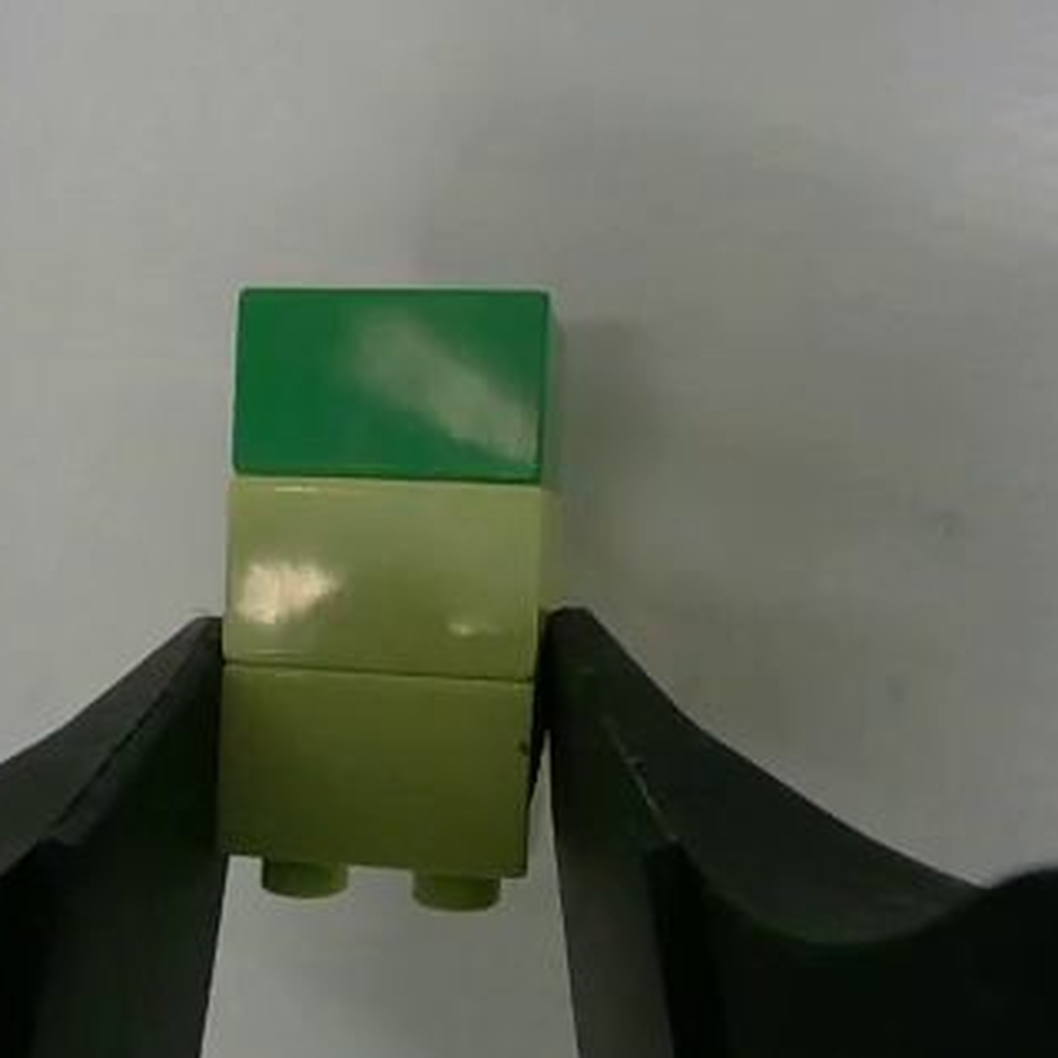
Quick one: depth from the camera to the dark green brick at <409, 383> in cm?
~13.2 cm
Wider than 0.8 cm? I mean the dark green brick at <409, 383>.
yep
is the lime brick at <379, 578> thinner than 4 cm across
yep
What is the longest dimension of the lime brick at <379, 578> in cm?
~3.2 cm
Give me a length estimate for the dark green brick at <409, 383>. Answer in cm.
~3.2 cm
